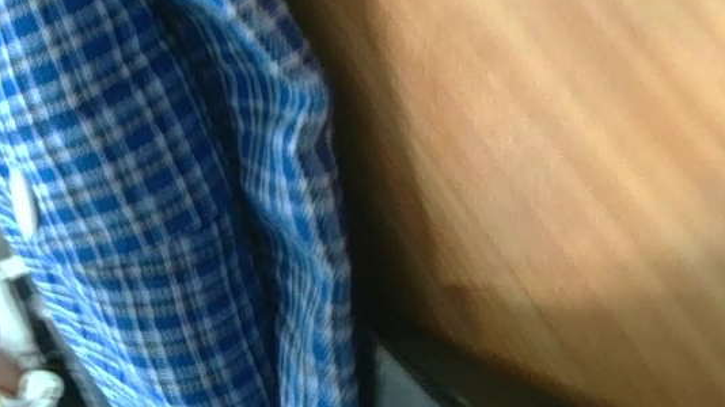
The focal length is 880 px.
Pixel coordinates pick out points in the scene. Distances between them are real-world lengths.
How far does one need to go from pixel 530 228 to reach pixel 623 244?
1.3cm

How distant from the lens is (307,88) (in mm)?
110

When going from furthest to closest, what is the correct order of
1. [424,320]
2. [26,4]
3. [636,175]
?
[424,320], [26,4], [636,175]

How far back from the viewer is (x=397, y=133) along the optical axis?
11.6 centimetres

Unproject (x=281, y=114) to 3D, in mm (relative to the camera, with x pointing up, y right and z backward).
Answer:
(11, -11, -112)

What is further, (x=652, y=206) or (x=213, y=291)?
(x=213, y=291)

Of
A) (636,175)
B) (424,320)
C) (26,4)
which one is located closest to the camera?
(636,175)

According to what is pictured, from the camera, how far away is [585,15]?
7.9cm

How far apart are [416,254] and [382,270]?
0.01 meters

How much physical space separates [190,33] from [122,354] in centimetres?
4.7

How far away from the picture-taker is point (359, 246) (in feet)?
0.46

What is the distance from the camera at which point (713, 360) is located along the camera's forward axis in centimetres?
8.6

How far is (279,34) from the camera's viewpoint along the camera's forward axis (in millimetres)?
108

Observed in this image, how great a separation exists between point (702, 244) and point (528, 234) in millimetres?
23

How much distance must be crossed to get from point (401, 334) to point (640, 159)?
0.173ft

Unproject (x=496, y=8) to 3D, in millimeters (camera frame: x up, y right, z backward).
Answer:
(19, 12, -89)

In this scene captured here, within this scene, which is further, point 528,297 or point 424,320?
point 424,320

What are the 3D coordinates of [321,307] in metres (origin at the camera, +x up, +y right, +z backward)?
(-0.014, -0.006, -0.119)

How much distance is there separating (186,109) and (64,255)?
0.03m

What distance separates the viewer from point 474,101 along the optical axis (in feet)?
0.32

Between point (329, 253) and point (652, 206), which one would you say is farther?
point (329, 253)

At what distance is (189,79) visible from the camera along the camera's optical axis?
0.12 m

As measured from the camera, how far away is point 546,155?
0.09 m
